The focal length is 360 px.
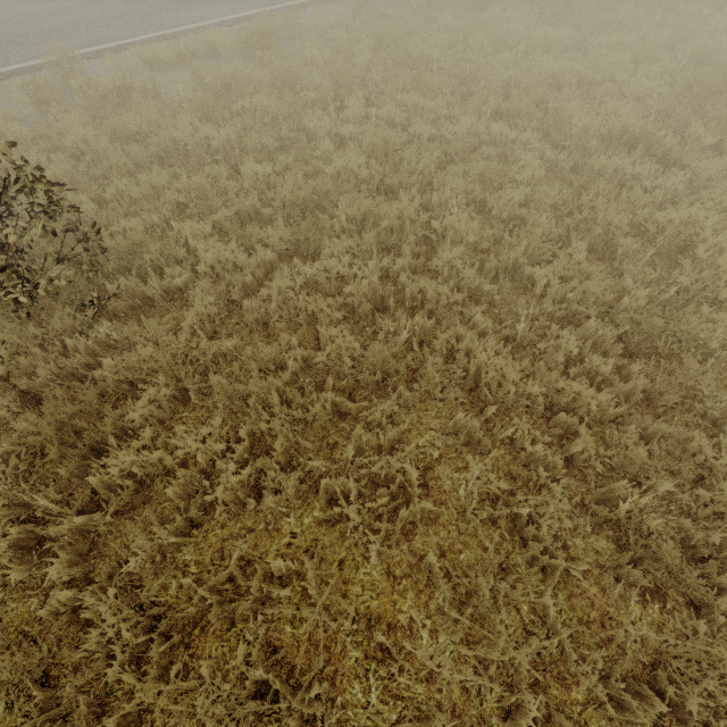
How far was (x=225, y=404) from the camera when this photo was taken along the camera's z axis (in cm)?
358

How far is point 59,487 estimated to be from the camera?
3.36 m

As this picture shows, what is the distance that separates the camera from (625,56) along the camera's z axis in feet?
23.5

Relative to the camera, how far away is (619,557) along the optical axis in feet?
8.95

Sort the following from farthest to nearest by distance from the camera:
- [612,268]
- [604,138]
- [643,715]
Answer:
[604,138] > [612,268] > [643,715]

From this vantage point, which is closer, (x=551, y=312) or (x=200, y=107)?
(x=551, y=312)

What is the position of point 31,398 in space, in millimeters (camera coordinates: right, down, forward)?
(-3578, 373, 3914)

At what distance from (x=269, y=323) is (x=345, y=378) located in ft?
4.05

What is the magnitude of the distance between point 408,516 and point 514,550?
0.89m

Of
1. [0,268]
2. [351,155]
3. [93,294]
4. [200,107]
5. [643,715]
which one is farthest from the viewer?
[200,107]

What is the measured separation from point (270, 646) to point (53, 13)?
17.1 meters

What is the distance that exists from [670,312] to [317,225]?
168 inches

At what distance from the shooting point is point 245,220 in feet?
17.2

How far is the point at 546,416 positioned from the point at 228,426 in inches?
122

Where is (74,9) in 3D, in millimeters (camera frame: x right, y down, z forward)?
(-8637, -10571, 10859)

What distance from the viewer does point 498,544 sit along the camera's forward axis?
2.96m

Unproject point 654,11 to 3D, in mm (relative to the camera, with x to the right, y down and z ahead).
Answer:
(7214, -8705, 9000)

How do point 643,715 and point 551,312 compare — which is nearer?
point 643,715

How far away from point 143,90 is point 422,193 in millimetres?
6547

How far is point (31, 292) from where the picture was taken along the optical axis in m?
3.46

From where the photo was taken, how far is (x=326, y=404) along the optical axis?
3311 millimetres

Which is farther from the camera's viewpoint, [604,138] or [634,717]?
[604,138]

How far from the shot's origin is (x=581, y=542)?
2.76 m
